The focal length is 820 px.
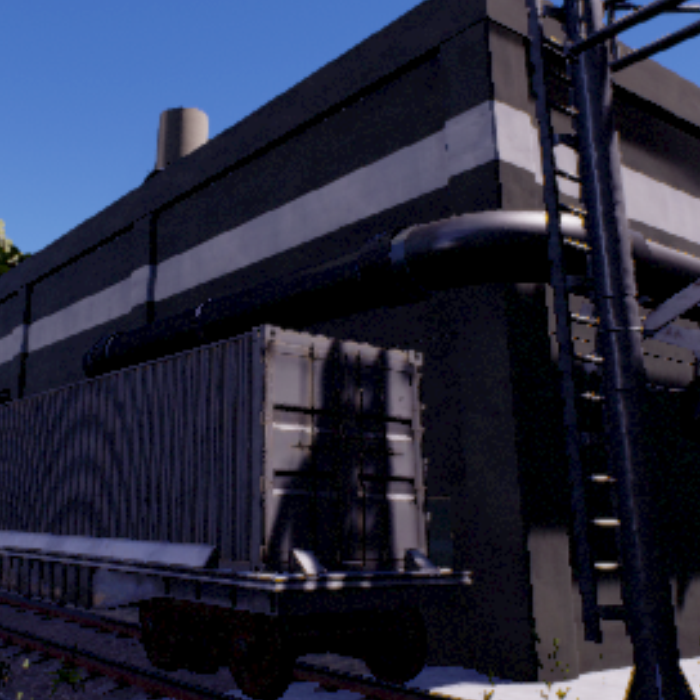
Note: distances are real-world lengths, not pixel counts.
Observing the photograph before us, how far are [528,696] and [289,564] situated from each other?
156 inches

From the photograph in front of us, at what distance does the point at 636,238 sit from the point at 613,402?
384 centimetres

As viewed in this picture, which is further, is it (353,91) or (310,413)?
(353,91)

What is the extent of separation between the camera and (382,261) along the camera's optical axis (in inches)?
498

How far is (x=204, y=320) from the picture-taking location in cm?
1631

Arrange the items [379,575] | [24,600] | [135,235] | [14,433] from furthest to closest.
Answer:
[135,235]
[24,600]
[14,433]
[379,575]

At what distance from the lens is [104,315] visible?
23256 mm

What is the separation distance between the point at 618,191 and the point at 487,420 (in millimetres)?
3893

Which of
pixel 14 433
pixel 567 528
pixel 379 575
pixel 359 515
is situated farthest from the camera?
pixel 14 433

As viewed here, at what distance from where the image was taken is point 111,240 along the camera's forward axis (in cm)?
2354

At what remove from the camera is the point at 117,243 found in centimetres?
2325

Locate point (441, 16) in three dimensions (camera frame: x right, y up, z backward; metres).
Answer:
(1.50, 5.77, -14.24)

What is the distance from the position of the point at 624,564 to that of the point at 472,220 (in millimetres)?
4934

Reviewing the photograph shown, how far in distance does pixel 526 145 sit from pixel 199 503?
7896 mm

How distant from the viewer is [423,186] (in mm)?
14458

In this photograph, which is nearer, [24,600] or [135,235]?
[24,600]

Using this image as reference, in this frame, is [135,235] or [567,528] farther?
[135,235]

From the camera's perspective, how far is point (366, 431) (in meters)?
10.2

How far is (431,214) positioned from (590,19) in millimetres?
4269

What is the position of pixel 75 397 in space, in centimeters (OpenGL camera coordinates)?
(-447, -76, -1288)

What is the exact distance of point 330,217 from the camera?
53.1 ft

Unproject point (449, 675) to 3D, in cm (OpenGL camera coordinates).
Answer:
(125, -443, -1207)

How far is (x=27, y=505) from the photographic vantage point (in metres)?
13.8
